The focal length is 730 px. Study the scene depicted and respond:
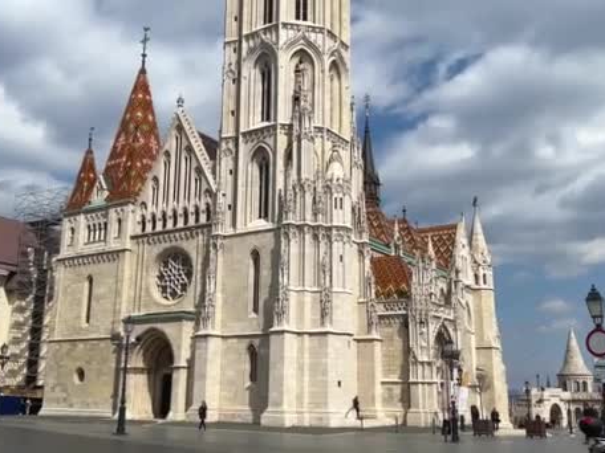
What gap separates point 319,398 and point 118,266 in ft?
47.7

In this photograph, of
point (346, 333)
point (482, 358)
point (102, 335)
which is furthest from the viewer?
point (482, 358)

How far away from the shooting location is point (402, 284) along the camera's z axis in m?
38.8

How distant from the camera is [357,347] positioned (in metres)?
36.6

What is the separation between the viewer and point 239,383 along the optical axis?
113ft

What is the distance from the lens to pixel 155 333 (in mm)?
37206

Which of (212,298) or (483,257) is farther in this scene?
(483,257)

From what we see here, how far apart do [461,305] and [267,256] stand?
1457 centimetres

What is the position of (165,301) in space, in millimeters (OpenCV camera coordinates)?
(-7220, 3942, 38550)

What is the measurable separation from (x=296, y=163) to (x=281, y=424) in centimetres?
1214

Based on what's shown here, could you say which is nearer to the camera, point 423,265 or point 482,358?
point 423,265

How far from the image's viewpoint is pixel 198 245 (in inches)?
1492

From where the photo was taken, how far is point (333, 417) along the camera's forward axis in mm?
32471

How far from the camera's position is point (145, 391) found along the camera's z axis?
38.1 metres

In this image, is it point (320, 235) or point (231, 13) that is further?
point (231, 13)

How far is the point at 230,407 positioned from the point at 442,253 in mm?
23349

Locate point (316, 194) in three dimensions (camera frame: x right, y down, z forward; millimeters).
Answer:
(659, -1534, 34595)

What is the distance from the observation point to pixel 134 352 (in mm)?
37829

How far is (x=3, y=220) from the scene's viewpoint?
54648mm

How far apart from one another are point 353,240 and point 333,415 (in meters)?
8.65

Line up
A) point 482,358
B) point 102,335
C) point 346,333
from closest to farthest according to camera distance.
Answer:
point 346,333
point 102,335
point 482,358

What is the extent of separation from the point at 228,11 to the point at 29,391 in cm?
2604

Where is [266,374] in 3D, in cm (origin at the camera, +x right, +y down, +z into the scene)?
(-167, 678, 3362)
